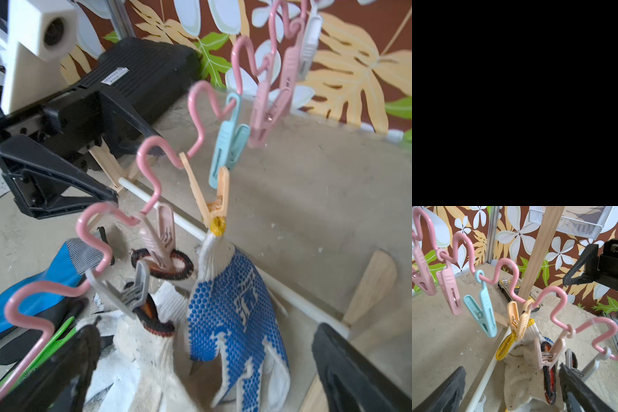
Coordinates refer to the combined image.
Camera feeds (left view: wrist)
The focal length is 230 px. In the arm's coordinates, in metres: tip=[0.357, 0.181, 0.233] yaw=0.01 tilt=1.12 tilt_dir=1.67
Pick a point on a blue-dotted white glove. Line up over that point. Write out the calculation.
Blue-dotted white glove: at (232, 310)
Spot straight below the gripper: (232, 365)
Offset right in the picture ≈ 0.004 m
Offset up in the picture ≈ 0.033 m
Picture right, in the arm's axes = (cos(yaw), sin(yaw)) = (cos(0.01), sin(0.01)) = (1.000, 0.010)
Picture up, in the arm's axes = (-sin(yaw), cos(yaw)) = (-0.010, 1.000)
Move = offset right × picture right + offset up × picture up = 0.004 × (1.000, 0.010) + 0.033 × (-0.010, 1.000) = (0.004, 0.033) m
New position = tip + move = (0.357, 0.181) + (0.004, 0.033) = (0.361, 0.214) m
Length of the move = √(0.004² + 0.033²) = 0.033 m
Lined up before the move (within 0.02 m)? 0.033 ≥ 0.02, so no
